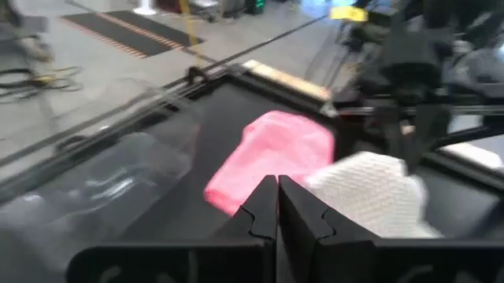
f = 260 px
**Question:** How far laterally do the gripper fingers have to travel to be aligned with the pink towel @ column 286, row 148?
**Answer:** right: 2 inches

**Question:** Is the white waffle-weave microfiber towel @ column 365, row 185 to your left, gripper-wise? Answer yes or no.
**Answer:** no

**Question:** remaining fingertip advance to the white waffle-weave microfiber towel @ column 365, row 185?
**Answer:** around 4 inches

